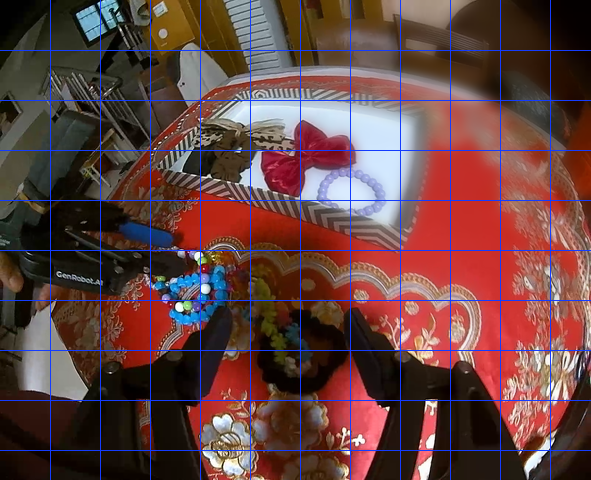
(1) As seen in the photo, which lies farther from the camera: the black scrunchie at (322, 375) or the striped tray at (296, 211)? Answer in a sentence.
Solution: Of the black scrunchie at (322, 375) and the striped tray at (296, 211), the more distant from the viewpoint is the striped tray.
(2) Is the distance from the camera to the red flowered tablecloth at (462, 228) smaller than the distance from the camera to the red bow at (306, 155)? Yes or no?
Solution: Yes
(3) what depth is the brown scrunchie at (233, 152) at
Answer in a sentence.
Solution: Relative to the camera, the brown scrunchie at (233, 152) sits at a depth of 27.3cm.
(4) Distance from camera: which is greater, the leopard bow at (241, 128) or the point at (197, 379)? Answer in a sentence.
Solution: Between the leopard bow at (241, 128) and the point at (197, 379), the object deeper in the scene is the leopard bow at (241, 128).
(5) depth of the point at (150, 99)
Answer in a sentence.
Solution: The camera's distance to the point at (150, 99) comes out to 82.8cm.
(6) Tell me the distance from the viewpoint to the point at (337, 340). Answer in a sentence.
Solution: The depth of the point at (337, 340) is 15.8cm.
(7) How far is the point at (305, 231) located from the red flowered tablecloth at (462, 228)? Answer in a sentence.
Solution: The Euclidean distance from the point at (305, 231) to the red flowered tablecloth at (462, 228) measures 16.5cm.
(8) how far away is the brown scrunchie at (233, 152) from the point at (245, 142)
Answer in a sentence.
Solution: The Euclidean distance from the point at (245, 142) to the brown scrunchie at (233, 152) measures 2.1cm.
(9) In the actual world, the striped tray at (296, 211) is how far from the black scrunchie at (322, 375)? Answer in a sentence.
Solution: Measured in 3D, the distance from the striped tray at (296, 211) to the black scrunchie at (322, 375) is 14.1cm.
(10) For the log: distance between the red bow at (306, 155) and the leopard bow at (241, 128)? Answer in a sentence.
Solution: Taking depth into account, the red bow at (306, 155) and the leopard bow at (241, 128) are 10.7cm apart.
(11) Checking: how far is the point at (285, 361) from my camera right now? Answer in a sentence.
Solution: The point at (285, 361) sits 15.6cm from the camera.
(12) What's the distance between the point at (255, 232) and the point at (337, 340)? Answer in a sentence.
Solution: In the real scene, the point at (255, 232) and the point at (337, 340) are separated by 12.9cm, point to point.
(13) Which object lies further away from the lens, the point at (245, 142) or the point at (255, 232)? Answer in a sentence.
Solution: Between the point at (245, 142) and the point at (255, 232), the object deeper in the scene is the point at (245, 142).
